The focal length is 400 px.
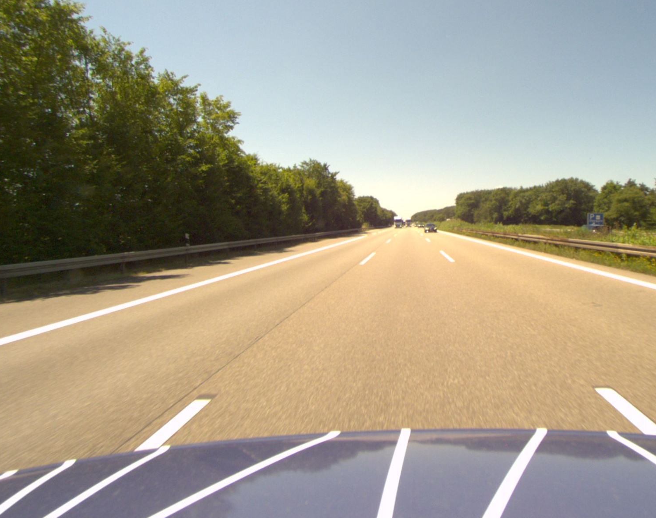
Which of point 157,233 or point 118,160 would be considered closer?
point 118,160

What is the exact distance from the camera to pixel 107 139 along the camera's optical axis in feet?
58.5

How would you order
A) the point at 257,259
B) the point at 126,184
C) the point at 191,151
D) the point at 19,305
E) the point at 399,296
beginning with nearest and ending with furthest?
the point at 399,296 < the point at 19,305 < the point at 126,184 < the point at 257,259 < the point at 191,151

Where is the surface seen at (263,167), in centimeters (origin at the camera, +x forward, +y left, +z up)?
(3431, 492, 760)

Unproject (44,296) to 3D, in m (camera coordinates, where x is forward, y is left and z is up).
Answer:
(11.87, 6.88, -0.87)

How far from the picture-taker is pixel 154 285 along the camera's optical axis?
43.2 feet

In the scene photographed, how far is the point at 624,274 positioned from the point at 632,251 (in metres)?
1.20

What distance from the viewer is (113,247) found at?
1716 cm

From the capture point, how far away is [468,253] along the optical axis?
19.1 meters

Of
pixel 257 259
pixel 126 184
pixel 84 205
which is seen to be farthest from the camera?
pixel 257 259

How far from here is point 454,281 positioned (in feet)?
34.9

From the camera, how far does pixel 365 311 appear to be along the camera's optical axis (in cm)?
773

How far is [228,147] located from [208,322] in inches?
965

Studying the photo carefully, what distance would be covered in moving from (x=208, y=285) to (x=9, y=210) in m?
5.71

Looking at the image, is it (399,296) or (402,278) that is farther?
(402,278)

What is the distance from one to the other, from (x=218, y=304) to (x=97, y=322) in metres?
2.08

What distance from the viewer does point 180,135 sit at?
79.6 feet

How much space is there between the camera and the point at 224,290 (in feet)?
37.4

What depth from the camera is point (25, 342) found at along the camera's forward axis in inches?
293

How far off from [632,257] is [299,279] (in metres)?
10.1

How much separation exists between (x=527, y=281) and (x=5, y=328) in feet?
35.8

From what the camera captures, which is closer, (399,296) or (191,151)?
(399,296)

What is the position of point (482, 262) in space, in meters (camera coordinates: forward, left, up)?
(14.80, -6.07, -0.16)
